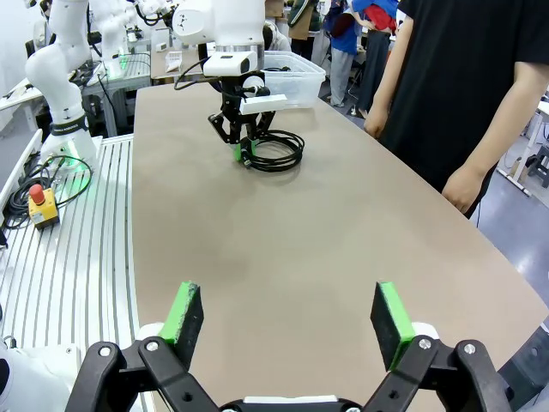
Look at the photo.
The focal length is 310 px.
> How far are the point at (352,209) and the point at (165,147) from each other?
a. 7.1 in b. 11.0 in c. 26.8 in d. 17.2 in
d. 17.2 in
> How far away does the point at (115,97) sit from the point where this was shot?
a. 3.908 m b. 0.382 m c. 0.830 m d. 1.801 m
d. 1.801 m
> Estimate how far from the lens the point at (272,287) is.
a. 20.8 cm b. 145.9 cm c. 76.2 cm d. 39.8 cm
d. 39.8 cm
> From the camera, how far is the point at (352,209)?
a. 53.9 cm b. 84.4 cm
a. 53.9 cm
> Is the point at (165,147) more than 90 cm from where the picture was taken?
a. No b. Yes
a. No
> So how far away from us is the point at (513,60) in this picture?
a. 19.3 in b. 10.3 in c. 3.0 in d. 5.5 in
a. 19.3 in
